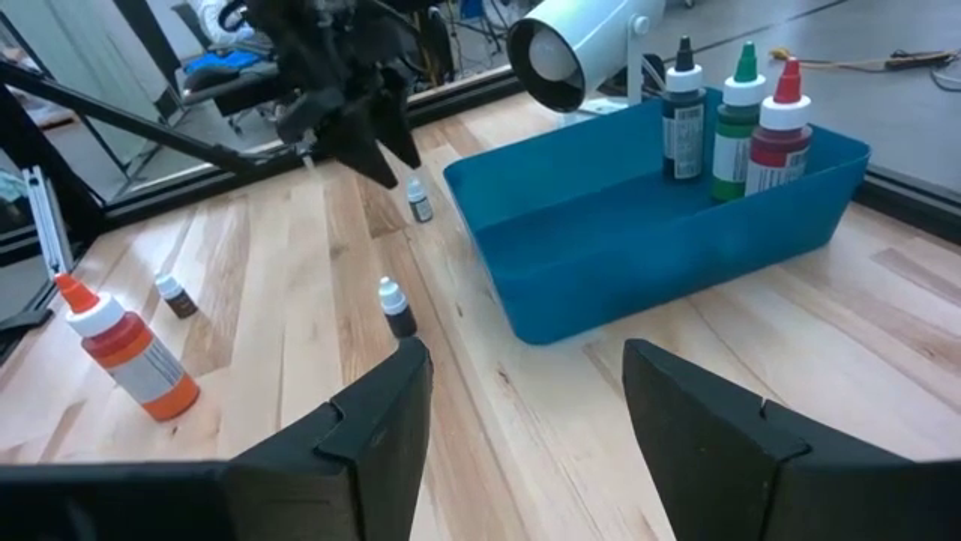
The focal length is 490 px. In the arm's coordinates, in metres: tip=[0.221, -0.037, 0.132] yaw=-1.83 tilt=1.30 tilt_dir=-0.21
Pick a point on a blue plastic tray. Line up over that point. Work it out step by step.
Blue plastic tray: at (548, 200)
Spot straight below the gripper: below the image
Gap right in the image ≈ 0.026 m
Gap up in the image ≈ 0.334 m
Image right, in the arm's axes = (cos(yaw), sin(yaw)) = (cos(-1.83), sin(-1.83)) = (-0.256, -0.967)
Image up, in the arm's axes = (-sin(yaw), cos(yaw)) = (0.967, -0.256)
Move = gap right × image right + gap up × image up = 0.026 × (-0.256, -0.967) + 0.334 × (0.967, -0.256) = (0.316, -0.111) m
Goal = tip + move = (0.221, -0.037) + (0.316, -0.111) = (0.537, -0.148) m
Distance to move = √(0.316² + (-0.111)²) = 0.335 m
Lined up already (within 0.02 m)? 0.335 ≥ 0.02, so no
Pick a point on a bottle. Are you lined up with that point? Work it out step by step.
Bottle: at (122, 344)
Spot straight below the gripper: below the image
Gap right in the image ≈ -0.261 m
Gap up in the image ≈ 0.143 m
Image right, in the arm's axes = (cos(yaw), sin(yaw)) = (cos(-1.83), sin(-1.83)) = (-0.256, -0.967)
Image up, in the arm's axes = (-sin(yaw), cos(yaw)) = (0.967, -0.256)
Move = gap right × image right + gap up × image up = -0.261 × (-0.256, -0.967) + 0.143 × (0.967, -0.256) = (0.205, 0.216) m
Goal = tip + move = (0.221, -0.037) + (0.205, 0.216) = (0.426, 0.179) m
Distance to move = √(0.205² + 0.216²) = 0.298 m
Lined up (within 0.02 m)? 0.298 ≥ 0.02, so no
